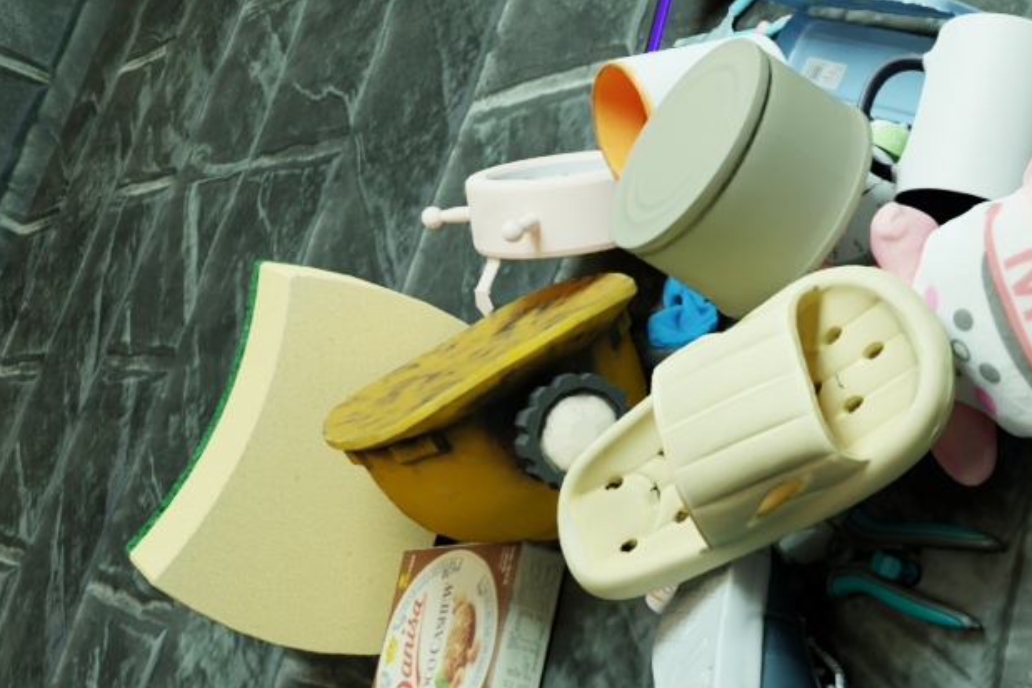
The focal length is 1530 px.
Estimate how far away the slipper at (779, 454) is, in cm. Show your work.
Edges: (561, 549), (942, 327)
True size across the line of sight ≈ 21.1 cm
Size in pixels = √((942 − 561)² + (549 − 327)²) = 441 px
Distance = focal length × true size ÷ size in pixels = 1530 × 21.1 ÷ 441 = 73.2 cm
